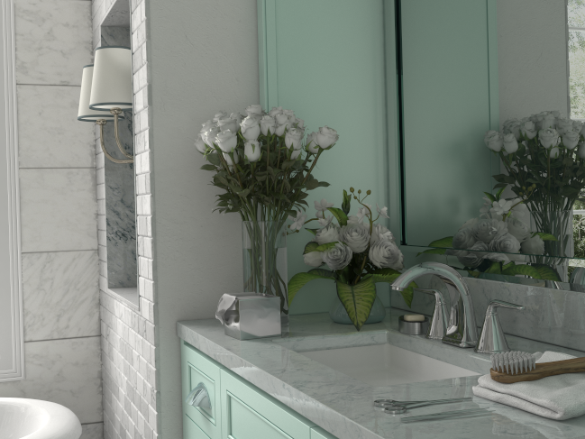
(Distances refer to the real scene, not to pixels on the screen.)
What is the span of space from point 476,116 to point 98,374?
7.11ft

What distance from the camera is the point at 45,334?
11.4ft

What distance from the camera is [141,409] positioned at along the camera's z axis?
267cm

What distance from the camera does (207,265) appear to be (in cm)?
250

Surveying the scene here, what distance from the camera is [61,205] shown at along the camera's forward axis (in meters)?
3.50

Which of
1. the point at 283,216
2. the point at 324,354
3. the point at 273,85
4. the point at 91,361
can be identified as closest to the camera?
the point at 324,354

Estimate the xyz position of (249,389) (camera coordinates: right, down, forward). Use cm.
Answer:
(-10, 39, 182)

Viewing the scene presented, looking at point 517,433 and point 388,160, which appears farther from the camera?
point 388,160

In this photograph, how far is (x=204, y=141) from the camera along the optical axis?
229 centimetres

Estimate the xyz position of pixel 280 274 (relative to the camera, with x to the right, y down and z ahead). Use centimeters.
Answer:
(-3, 16, 228)

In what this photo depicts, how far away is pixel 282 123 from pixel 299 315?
66 cm

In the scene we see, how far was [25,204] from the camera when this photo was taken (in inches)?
136

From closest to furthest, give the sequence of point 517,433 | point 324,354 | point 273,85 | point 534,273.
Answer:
point 517,433, point 534,273, point 324,354, point 273,85

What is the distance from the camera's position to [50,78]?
3477mm

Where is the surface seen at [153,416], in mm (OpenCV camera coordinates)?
(-431, 610, 2480)

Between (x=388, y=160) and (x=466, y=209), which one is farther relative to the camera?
(x=388, y=160)

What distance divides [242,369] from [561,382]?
73 centimetres

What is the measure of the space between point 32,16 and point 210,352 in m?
2.04

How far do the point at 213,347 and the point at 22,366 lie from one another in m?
1.70

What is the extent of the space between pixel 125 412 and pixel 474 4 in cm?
191

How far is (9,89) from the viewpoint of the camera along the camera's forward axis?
341 cm

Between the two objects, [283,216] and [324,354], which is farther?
[283,216]

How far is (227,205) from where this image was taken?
7.40 ft
